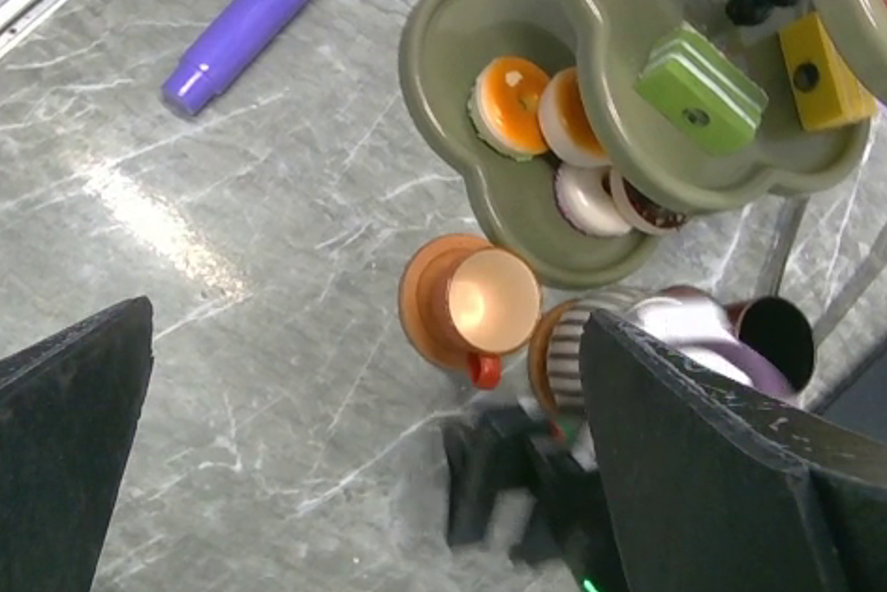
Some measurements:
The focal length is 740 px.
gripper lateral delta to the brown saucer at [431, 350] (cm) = right by 2.8
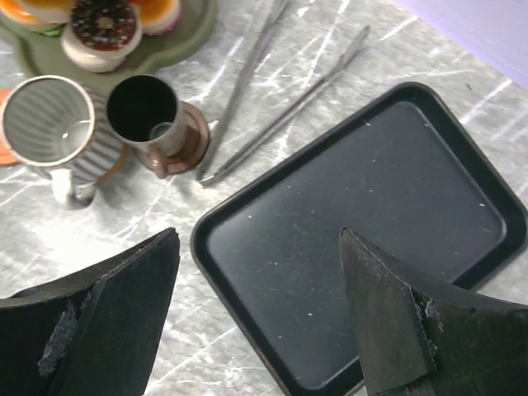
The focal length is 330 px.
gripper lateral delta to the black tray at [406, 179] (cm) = right by 16.9
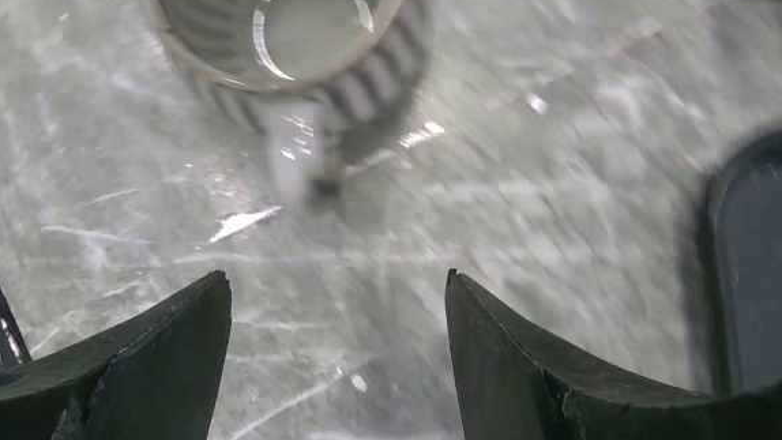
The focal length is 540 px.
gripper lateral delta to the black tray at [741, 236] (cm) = right by 16.5
